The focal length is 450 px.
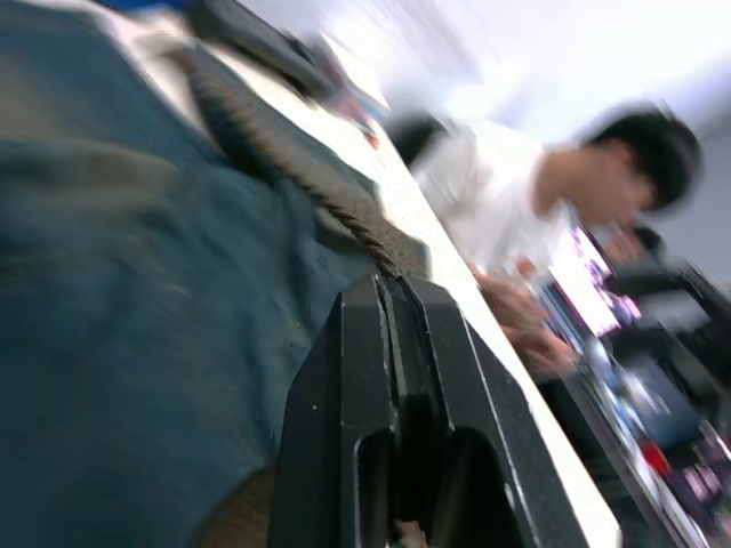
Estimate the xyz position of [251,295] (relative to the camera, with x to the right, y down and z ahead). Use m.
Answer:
(-0.062, 0.012, 0.247)

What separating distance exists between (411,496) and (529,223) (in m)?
0.979

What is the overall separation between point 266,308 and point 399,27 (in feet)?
2.903

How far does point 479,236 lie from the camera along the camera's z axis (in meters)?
0.949

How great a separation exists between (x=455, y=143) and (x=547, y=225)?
0.269 meters

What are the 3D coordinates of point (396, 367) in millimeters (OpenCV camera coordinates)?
(5, 14, 66)

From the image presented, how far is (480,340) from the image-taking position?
0.233ft

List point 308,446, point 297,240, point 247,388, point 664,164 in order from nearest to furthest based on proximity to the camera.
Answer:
point 308,446
point 247,388
point 297,240
point 664,164

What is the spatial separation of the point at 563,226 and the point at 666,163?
0.719 feet

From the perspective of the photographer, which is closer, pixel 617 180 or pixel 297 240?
pixel 297 240

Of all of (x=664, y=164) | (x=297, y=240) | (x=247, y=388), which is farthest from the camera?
(x=664, y=164)

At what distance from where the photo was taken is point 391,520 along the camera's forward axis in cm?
6.1

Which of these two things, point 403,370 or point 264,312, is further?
point 264,312

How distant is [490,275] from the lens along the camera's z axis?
3.077ft

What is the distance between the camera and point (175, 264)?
223mm

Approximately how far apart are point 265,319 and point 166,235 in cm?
6.7

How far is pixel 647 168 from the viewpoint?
87.6 centimetres

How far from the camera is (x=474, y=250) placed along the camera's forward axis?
37.56 inches

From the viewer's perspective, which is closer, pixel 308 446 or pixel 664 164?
pixel 308 446

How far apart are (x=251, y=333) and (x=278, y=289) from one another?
0.170ft

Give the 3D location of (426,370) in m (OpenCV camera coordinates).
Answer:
(0.009, 0.014, 0.066)

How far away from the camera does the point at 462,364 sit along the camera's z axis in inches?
2.59

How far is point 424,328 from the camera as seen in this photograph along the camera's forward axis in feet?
0.234
